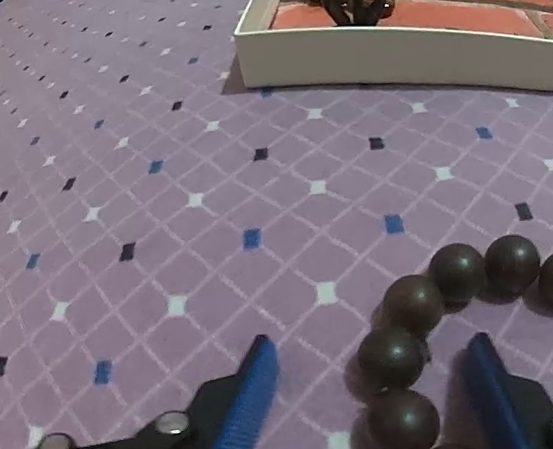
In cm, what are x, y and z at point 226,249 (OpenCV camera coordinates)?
(-1.9, 0.9, 15.9)

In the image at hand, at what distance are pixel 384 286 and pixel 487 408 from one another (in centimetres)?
5.8

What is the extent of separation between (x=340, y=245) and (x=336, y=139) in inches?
2.44

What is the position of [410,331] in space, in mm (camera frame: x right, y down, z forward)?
(38, 31, 115)

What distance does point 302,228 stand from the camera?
0.524ft

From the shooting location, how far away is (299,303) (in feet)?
0.453

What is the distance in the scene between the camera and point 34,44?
0.394m

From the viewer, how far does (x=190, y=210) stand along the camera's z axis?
0.577 feet

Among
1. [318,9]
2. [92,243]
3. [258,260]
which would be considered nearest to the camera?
[258,260]

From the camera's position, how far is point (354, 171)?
0.176 meters

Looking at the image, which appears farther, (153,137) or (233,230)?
(153,137)

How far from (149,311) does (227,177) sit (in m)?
0.069

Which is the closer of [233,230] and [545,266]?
[545,266]

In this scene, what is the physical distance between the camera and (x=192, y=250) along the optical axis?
162mm

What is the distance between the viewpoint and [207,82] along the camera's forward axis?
0.244m

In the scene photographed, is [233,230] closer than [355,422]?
No

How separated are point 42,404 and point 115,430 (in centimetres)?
3.4

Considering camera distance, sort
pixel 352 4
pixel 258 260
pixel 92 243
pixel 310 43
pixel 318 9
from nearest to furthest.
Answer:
pixel 258 260 < pixel 92 243 < pixel 310 43 < pixel 352 4 < pixel 318 9

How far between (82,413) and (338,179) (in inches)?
5.30

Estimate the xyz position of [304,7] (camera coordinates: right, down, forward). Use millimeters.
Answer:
(15, -165, 294)

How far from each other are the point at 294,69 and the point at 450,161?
0.097 m

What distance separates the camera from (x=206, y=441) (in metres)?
0.076

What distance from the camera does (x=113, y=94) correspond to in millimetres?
260
